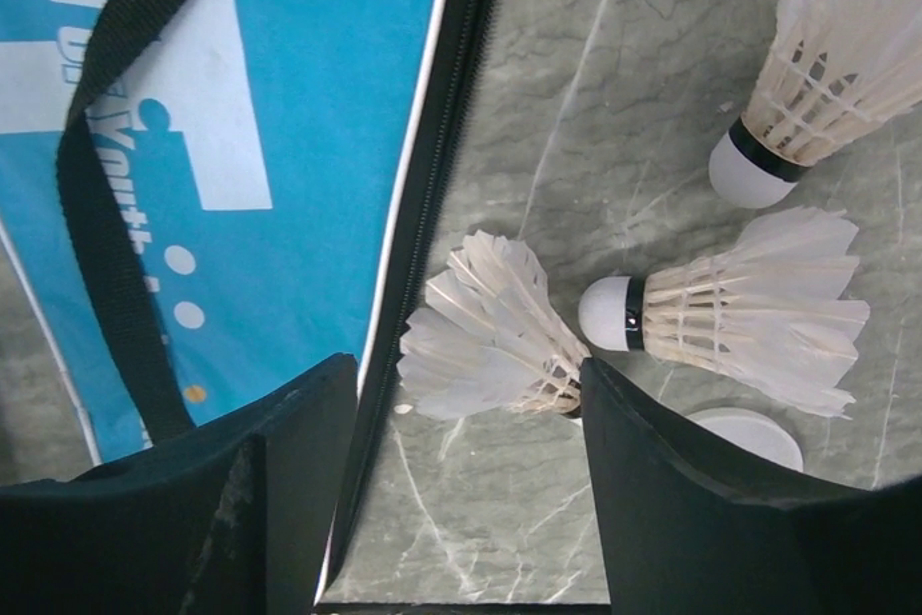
what side of the gripper is the white lid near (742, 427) on, horizontally speaking, in this image? Answer: right
To open up space between the gripper and the white shuttlecock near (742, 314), which way should the gripper move sideways? Answer: left
Which way in the image, up or down, should the robot move the white shuttlecock to put it at the white lid? Answer: down
